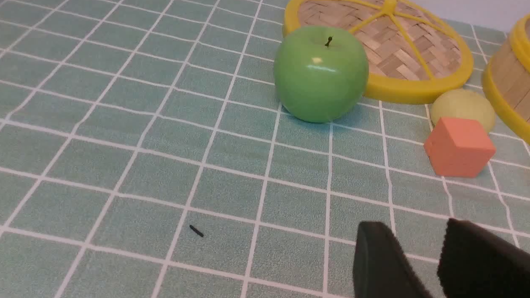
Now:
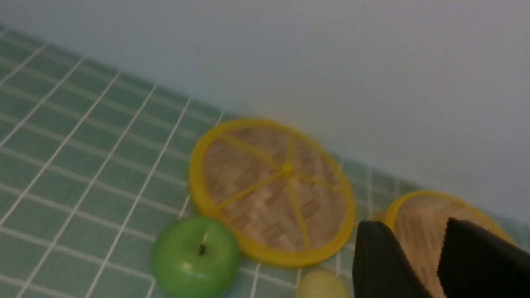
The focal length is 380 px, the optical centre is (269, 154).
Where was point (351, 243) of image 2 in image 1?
[475, 82]
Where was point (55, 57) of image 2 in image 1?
out of view
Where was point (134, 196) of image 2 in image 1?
[237, 52]
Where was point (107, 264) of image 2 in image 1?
[228, 101]
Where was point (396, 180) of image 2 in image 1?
[505, 33]
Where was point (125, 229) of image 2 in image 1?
[238, 76]
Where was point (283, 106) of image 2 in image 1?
out of view
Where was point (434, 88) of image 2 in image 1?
out of view
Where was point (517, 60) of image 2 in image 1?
out of view
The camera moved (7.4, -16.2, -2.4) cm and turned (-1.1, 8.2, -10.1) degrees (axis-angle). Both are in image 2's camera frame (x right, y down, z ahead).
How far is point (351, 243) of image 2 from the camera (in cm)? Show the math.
Match in image 1: (475, 82)
Lens distortion: small
Without the rotation = (475, 82) rotated by (1.1, -8.2, 10.1) degrees = (419, 110)
Shift in y = 110 - 243 = -133 px
Pixels from centre = 110 - 154 = -44 px
Depth = (focal length * move down - pixels from centre * move ahead) / shift = (380 * (-16.2) - (-44) * (-2.4)) / (-133) = (-6156 - 105.6) / (-133) = -6261.6 / (-133) = 47.1 cm
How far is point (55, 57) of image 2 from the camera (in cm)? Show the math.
Match in image 1: out of view, so can't triangulate
Estimated depth ~ 47.3 cm
